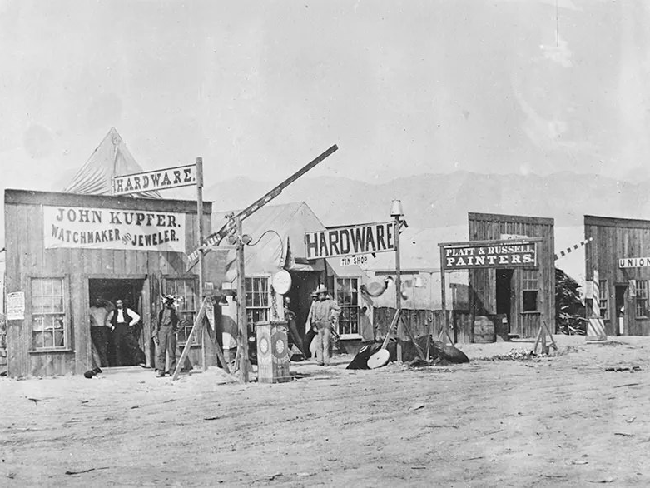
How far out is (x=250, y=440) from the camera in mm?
8842

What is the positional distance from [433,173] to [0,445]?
206 feet

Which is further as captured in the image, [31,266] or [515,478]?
[31,266]

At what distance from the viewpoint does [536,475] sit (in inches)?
293

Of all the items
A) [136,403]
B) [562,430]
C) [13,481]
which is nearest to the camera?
[13,481]

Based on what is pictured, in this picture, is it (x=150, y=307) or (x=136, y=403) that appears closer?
(x=136, y=403)

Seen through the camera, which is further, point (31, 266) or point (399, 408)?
point (31, 266)

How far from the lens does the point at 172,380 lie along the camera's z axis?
1410 cm

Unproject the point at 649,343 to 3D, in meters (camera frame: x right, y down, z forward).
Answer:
(9.75, 2.99, 24.25)

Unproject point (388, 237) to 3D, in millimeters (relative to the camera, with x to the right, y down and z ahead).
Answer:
(1371, -135, 17487)

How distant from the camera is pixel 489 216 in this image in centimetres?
2656

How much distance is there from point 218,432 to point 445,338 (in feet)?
34.4

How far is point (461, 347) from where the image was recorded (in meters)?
22.5

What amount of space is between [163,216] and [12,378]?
4350 millimetres

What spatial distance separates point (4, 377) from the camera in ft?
49.3

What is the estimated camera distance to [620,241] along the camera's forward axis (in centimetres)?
3036

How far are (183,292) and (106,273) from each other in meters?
1.65

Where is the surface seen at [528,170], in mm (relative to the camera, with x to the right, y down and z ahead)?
(9441, -3424, 37515)

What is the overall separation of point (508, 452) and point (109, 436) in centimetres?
442

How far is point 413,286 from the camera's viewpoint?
25239 millimetres

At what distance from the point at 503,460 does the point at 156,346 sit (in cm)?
923

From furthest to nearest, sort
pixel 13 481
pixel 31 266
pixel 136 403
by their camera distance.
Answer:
pixel 31 266 > pixel 136 403 > pixel 13 481

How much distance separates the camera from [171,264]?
661 inches
